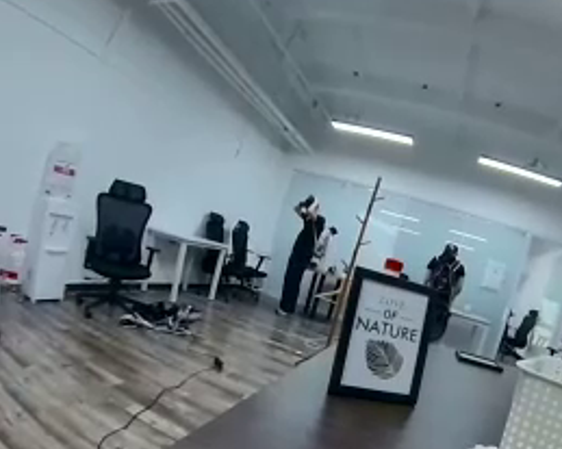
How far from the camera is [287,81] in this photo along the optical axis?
511.3 centimetres

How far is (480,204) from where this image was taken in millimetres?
4581

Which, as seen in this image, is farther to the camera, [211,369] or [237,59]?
[237,59]

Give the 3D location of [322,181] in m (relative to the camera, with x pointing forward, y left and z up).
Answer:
(5.846, -0.685, 0.757)

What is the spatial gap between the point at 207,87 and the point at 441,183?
11.958 feet

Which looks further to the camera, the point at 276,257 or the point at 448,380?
the point at 276,257

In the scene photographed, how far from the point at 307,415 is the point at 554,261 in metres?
5.31

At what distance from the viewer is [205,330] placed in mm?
3187

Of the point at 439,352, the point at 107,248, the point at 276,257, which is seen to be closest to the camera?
the point at 439,352

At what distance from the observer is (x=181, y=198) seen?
14.208ft

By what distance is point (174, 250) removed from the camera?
173.01 inches

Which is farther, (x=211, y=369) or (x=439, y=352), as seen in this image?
(x=211, y=369)

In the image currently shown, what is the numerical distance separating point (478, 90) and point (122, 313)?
15.630 feet

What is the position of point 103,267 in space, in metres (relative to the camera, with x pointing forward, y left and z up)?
(2.968, 1.579, -0.316)

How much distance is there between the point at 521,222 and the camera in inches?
165.39

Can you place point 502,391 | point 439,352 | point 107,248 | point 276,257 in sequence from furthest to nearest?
point 276,257 → point 107,248 → point 439,352 → point 502,391

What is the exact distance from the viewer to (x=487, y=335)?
3.91 m

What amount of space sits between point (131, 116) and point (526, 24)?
3.97 m

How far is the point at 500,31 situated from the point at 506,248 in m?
3.05

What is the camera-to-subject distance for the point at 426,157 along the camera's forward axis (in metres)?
5.19

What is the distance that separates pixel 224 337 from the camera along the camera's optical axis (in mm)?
3114

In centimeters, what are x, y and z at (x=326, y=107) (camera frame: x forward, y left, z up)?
(567.6, -68.6, 199.0)

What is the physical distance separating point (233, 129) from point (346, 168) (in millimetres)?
1994
